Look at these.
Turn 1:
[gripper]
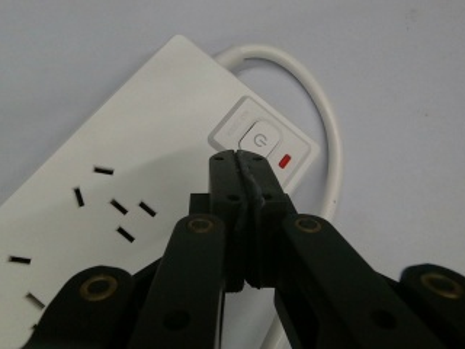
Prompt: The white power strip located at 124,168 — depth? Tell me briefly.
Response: Approximately 125 mm.

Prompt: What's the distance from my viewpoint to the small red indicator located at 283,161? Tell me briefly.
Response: Its depth is about 136 mm.

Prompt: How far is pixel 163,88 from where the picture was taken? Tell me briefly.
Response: I'd estimate 135 mm.

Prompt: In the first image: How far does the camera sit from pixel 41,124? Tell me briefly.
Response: Roughly 145 mm from the viewpoint.

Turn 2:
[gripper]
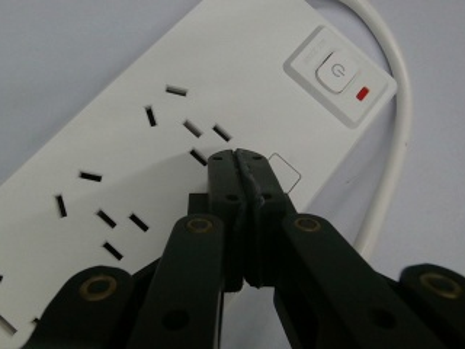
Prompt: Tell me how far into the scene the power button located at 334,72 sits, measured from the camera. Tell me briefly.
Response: Close to 129 mm.

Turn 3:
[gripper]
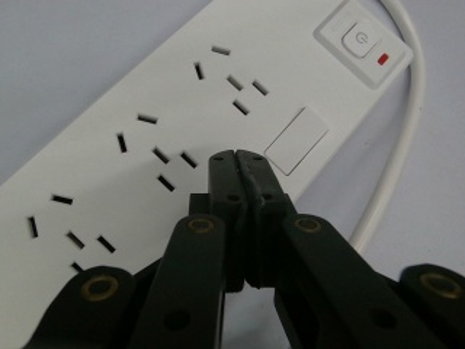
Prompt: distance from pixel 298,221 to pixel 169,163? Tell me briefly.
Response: About 63 mm, straight-line.

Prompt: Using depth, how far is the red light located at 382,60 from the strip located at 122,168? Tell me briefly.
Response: Approximately 125 mm.

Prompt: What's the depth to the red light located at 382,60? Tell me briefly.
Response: I'd say 148 mm.

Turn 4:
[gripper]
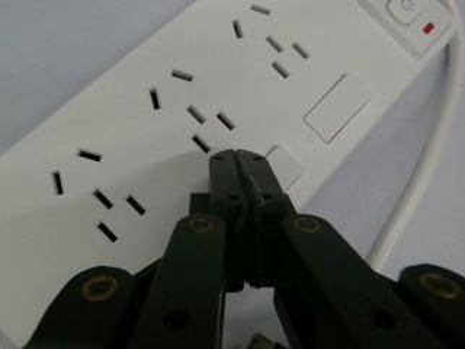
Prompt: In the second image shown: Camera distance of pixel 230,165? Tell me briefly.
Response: Pixel 230,165 sits about 94 mm away.

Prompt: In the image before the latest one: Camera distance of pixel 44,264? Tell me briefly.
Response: Looks like 108 mm.

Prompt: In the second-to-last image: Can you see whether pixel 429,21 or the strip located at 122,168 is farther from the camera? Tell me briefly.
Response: Pixel 429,21 is farther.

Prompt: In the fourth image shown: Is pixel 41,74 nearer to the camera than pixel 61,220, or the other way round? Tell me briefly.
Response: Looks like pixel 61,220.

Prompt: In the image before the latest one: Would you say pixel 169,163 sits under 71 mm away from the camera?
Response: no

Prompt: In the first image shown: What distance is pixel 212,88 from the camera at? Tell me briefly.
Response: Around 139 mm.

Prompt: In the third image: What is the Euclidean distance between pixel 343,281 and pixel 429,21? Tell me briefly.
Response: Looks like 196 mm.

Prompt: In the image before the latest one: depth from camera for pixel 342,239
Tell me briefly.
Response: Roughly 71 mm.

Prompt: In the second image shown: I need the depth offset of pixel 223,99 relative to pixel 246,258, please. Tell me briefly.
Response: Around 38 mm deeper.

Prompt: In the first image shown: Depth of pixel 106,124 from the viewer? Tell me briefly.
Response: Roughly 127 mm from the viewpoint.

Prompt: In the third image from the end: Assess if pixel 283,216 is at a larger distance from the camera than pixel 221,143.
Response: no

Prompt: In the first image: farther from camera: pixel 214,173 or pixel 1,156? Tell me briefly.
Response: Pixel 1,156, it's more distant.

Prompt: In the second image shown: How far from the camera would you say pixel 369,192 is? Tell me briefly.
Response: Estimated at 153 mm.

